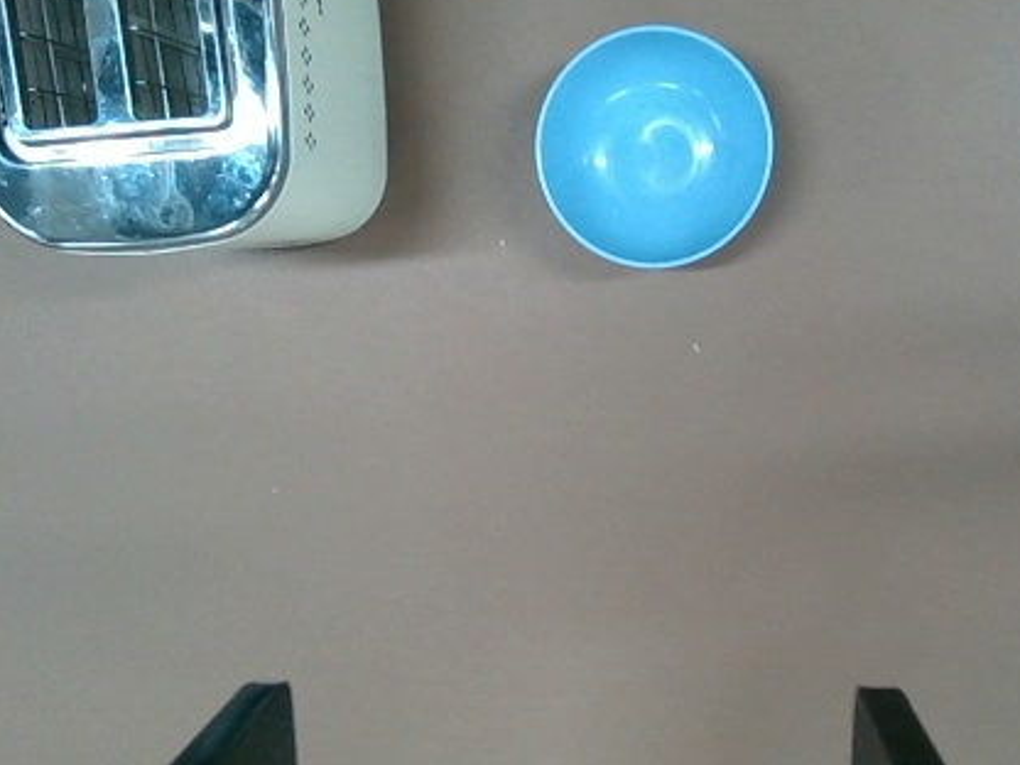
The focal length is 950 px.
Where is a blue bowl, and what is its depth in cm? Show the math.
Position in the image: (655, 123)
Opposite edges: (654, 25), (654, 266)
Span in pixels = 266 - 25 = 241 px
Physical span ≈ 13.7 cm
Distance from the camera = focal length × physical span / span in pixels = 950 × 13.7 / 241 = 54.0 cm
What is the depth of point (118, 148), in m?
0.430
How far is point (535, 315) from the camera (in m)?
0.612
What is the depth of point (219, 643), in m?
0.655
